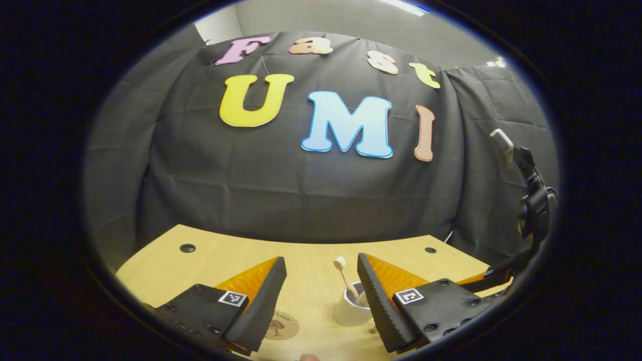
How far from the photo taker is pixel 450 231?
2.811ft

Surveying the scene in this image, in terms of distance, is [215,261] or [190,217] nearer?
[215,261]

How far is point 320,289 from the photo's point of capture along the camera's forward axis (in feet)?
1.106

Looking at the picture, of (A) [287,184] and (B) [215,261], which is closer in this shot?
(B) [215,261]

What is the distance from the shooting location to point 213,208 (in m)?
0.684

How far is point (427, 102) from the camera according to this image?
739mm

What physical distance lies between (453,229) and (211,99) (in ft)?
6.142

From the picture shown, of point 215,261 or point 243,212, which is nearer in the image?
point 215,261

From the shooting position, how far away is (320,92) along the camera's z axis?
689 millimetres

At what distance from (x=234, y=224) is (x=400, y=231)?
0.905m

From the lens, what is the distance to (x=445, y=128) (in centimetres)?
76.3

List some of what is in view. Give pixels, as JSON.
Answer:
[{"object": "toothbrush", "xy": [341, 264]}, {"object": "coaster", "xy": [281, 326]}, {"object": "cup", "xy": [348, 313]}]

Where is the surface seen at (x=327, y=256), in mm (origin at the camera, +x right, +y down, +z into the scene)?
(22, 288, 522)

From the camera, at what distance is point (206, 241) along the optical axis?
1.493 feet

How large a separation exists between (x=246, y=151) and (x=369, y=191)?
2.089 ft

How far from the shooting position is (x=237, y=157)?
0.684 m

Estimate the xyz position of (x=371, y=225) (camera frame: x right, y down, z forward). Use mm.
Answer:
(261, 233, 784)

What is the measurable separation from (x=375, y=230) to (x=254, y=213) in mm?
628
